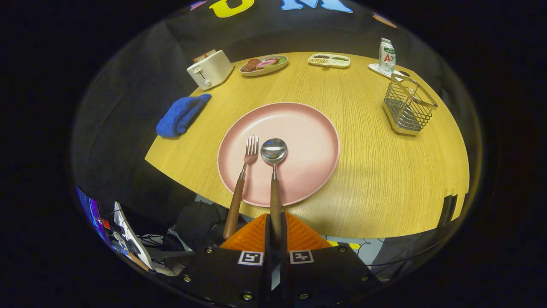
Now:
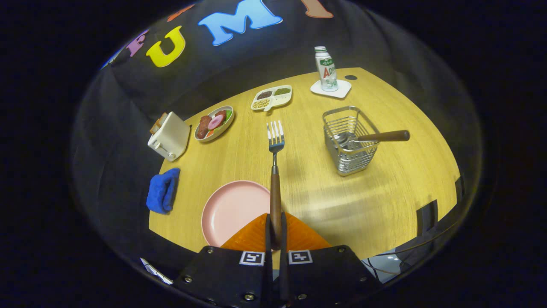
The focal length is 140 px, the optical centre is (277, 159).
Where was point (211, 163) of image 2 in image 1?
[252, 93]
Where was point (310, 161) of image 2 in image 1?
[366, 111]
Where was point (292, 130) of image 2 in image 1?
[350, 85]
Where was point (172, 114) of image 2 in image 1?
[221, 51]
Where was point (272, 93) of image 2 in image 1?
[330, 57]
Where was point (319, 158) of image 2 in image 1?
[375, 112]
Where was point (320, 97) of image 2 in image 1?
[377, 74]
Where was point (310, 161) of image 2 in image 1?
[367, 112]
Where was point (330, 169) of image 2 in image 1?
[385, 123]
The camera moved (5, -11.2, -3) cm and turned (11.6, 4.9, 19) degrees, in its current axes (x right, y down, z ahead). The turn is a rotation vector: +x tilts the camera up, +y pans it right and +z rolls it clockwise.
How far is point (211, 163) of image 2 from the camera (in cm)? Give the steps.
Match in image 1: (252, 93)
Lens distortion: too large to triangulate
Estimated depth ≈ 39.7 cm
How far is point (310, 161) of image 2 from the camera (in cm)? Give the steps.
Match in image 1: (367, 112)
Lens distortion: too large to triangulate
Estimated depth ≈ 28.3 cm
